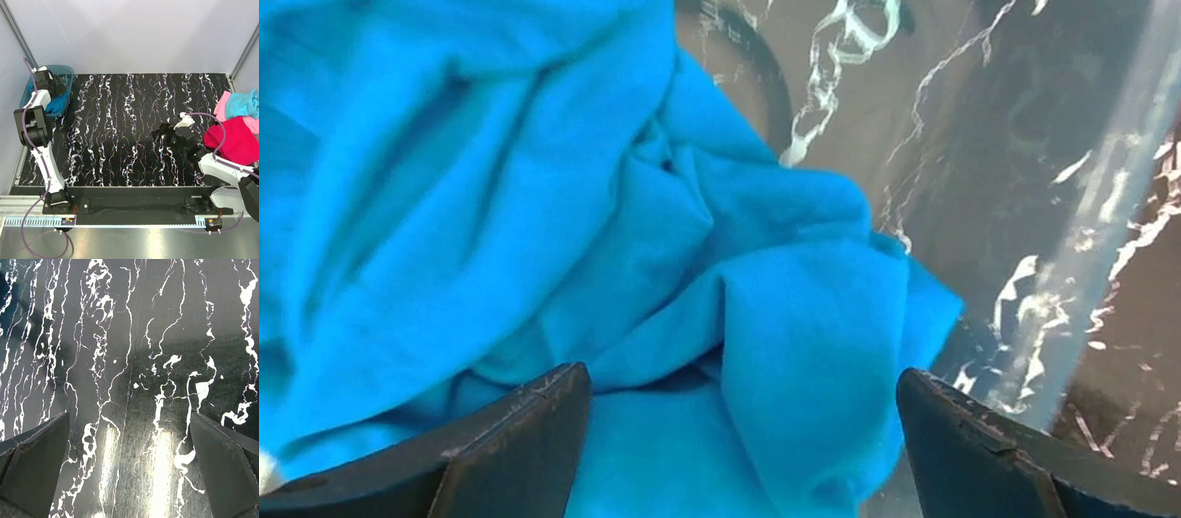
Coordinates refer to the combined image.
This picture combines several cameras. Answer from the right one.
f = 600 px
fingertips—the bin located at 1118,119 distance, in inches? 8
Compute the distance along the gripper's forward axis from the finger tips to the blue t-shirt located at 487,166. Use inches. 2
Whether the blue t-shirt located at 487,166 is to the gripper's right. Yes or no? no
